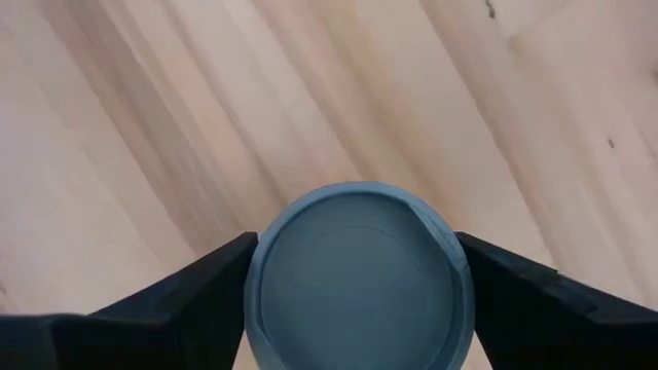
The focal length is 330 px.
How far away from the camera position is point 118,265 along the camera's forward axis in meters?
0.169

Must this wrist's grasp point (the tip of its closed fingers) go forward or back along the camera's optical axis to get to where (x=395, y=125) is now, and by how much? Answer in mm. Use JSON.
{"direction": "forward", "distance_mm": 41}

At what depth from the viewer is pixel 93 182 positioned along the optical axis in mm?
163

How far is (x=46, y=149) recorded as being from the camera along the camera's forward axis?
16.1cm

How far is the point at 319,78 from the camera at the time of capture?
149 mm

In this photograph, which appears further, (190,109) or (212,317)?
(190,109)

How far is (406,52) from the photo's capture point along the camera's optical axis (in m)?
0.145

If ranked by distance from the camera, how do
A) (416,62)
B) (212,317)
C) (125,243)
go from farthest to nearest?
1. (125,243)
2. (416,62)
3. (212,317)

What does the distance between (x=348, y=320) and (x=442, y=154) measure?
0.297ft

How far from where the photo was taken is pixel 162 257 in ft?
0.548

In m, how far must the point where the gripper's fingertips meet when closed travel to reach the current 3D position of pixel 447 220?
0.066

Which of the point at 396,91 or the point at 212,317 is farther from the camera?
the point at 396,91

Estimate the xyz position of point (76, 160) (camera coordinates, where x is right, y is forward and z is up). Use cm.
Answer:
(-12.3, 16.1, 1.3)

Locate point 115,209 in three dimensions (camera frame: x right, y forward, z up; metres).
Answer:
(-0.105, 0.164, -0.011)

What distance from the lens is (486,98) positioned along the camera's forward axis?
0.146 meters

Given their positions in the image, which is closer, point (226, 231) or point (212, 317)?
point (212, 317)

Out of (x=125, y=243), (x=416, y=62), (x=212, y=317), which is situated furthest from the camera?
(x=125, y=243)

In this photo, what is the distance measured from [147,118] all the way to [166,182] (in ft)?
0.102

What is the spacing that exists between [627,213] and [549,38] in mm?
87

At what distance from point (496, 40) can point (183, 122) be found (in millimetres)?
144

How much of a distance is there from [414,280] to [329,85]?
9.3 centimetres

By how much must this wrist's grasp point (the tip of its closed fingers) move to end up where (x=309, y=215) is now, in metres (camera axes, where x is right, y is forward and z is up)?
(-0.016, -0.013, 0.011)

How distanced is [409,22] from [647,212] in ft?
0.454

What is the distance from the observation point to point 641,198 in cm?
15.0

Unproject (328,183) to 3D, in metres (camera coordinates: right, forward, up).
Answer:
(0.000, 0.156, 0.002)

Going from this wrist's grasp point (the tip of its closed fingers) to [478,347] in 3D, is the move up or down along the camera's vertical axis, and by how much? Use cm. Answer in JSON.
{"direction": "down", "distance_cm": 6.2}

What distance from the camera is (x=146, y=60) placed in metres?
0.152
